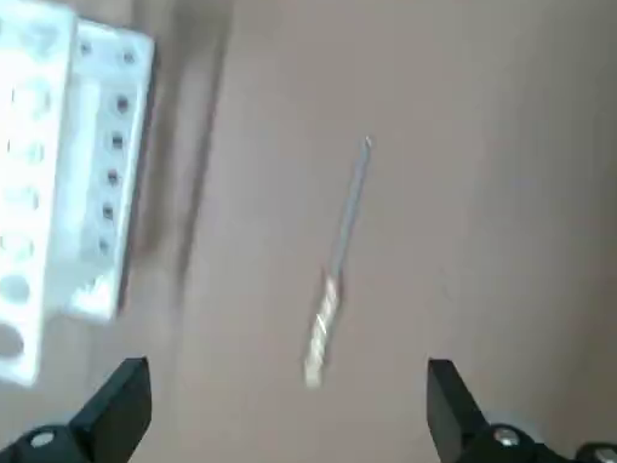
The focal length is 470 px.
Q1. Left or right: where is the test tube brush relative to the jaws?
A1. right

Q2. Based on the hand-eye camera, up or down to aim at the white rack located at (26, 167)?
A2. up

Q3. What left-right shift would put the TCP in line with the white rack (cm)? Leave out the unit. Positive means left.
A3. +15.6

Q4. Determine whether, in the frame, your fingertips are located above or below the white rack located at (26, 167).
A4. below

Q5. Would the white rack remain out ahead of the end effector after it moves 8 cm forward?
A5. yes

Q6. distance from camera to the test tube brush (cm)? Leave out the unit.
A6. 34.8

